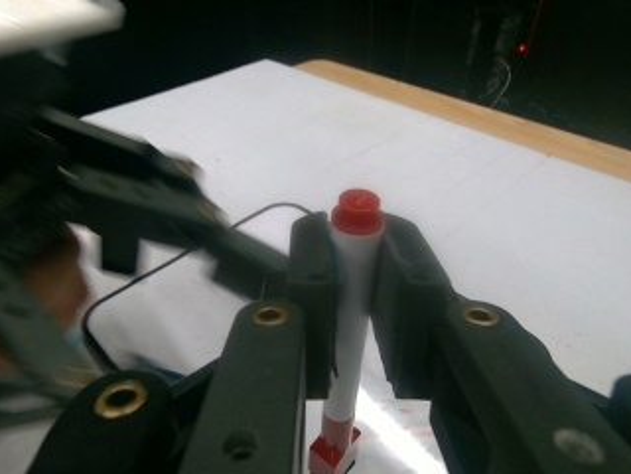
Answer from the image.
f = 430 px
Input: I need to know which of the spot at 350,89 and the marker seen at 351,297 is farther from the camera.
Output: spot at 350,89
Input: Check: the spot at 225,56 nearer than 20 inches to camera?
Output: no
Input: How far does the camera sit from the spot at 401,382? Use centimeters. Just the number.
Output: 8.1
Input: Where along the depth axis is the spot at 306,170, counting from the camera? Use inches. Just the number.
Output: 14.2
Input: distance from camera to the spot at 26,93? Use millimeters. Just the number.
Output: 128
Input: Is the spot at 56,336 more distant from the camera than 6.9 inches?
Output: no
